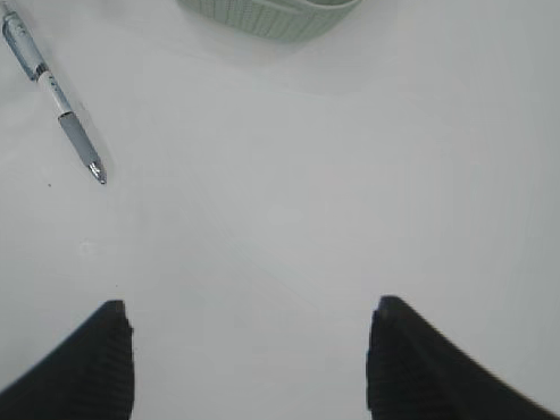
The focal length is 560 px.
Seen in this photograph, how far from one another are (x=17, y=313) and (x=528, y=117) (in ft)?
1.377

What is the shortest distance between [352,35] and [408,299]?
21.2 cm

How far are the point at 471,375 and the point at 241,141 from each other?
1.136ft

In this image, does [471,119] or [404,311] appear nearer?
[404,311]

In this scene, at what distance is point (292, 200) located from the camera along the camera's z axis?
42.3cm

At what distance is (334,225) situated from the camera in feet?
1.401

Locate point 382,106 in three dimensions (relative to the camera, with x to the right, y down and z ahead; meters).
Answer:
(0.081, -0.083, 0.446)

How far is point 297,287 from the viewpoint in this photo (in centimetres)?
41.6

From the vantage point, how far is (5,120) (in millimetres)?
388

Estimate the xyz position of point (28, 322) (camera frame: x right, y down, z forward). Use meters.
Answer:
(-0.171, 0.077, 0.378)

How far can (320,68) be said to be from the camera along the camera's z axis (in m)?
0.440

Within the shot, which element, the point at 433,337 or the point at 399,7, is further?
the point at 399,7

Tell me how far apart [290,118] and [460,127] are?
140 millimetres

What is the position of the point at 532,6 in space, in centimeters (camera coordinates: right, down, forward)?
(21.2, -17.2, 48.1)

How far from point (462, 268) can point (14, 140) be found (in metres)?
0.348

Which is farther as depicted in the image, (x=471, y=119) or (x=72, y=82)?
(x=471, y=119)

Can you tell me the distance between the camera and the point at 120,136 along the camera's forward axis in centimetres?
40.3

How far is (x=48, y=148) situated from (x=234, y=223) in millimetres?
144

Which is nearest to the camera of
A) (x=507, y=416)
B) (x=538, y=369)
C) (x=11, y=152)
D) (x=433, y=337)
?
(x=507, y=416)

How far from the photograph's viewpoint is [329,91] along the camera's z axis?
0.439 metres

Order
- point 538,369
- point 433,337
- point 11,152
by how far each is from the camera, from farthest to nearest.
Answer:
point 538,369 > point 11,152 > point 433,337

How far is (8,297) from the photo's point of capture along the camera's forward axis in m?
0.377

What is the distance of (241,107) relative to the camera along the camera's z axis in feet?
1.390
